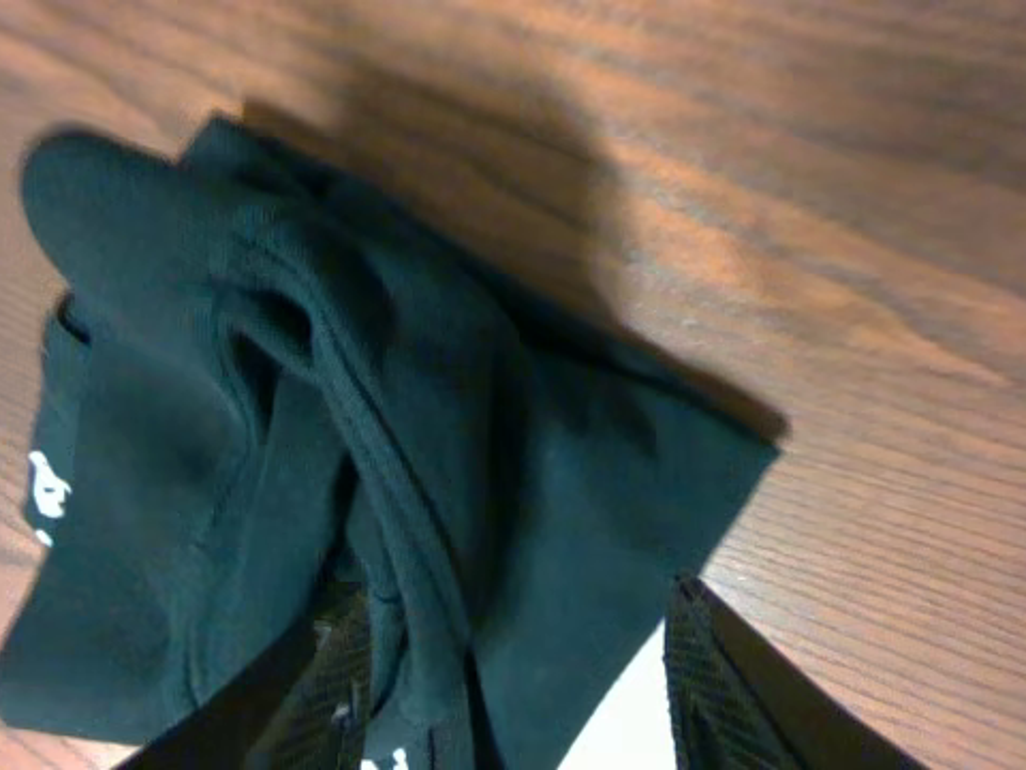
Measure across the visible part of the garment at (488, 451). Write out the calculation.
Physical size ≈ 23.5 cm
Endpoints: (37, 422), (764, 470)
Apparent size = sqrt((764 - 37)^2 + (470 - 422)^2) = 729 px
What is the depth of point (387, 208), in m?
0.222
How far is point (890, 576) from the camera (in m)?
0.200
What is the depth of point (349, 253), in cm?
16.5
